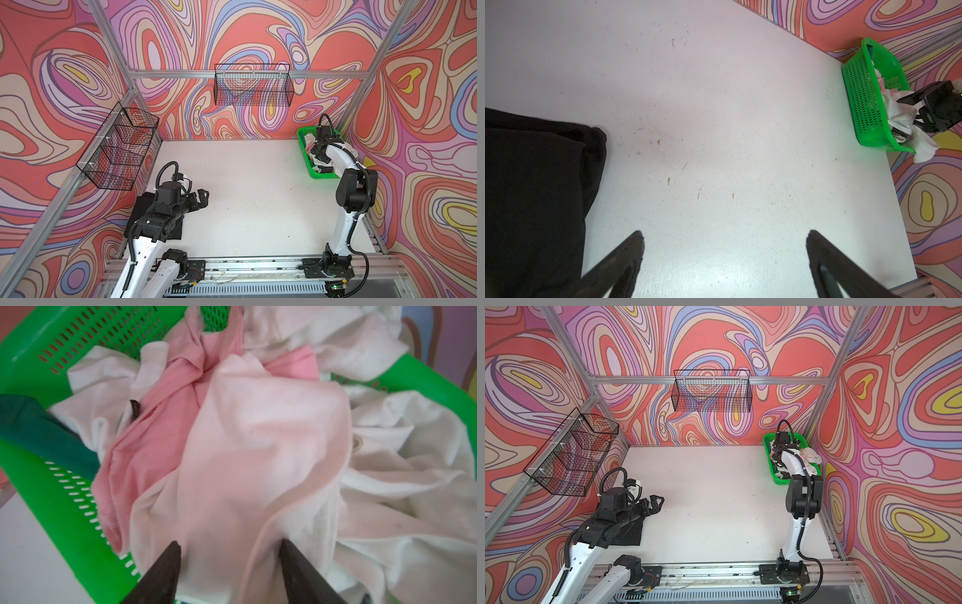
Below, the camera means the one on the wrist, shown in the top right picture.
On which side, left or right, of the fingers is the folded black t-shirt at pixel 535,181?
left

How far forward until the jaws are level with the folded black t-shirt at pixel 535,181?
0.083 metres

